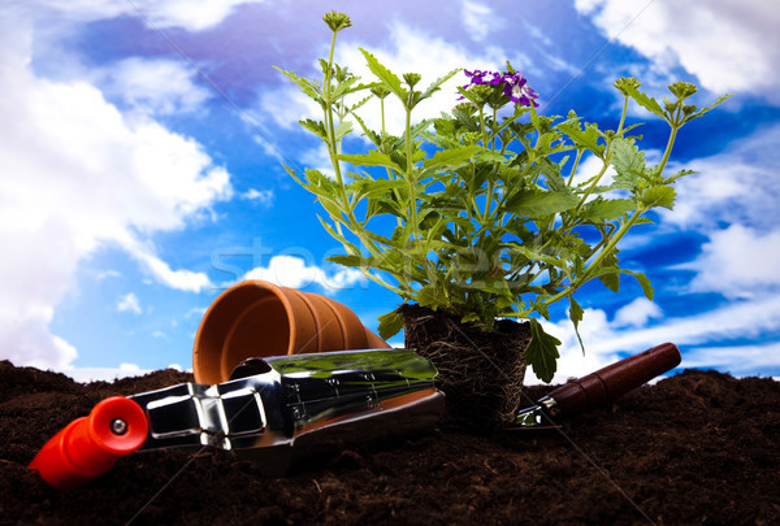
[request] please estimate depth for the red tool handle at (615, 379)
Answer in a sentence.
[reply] Relative to the camera, the red tool handle at (615, 379) sits at a depth of 68.4 centimeters.
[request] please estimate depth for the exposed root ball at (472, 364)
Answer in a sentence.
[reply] Relative to the camera, the exposed root ball at (472, 364) sits at a depth of 62.1 centimeters.
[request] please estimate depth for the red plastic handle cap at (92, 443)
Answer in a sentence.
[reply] Relative to the camera, the red plastic handle cap at (92, 443) sits at a depth of 44.8 centimeters.
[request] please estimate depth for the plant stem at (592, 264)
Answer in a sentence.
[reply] Relative to the camera, the plant stem at (592, 264) sits at a depth of 60.3 centimeters.
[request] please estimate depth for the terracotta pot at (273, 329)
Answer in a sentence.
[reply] Relative to the camera, the terracotta pot at (273, 329) sits at a depth of 73.5 centimeters.
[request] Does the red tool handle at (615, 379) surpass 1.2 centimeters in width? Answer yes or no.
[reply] Yes
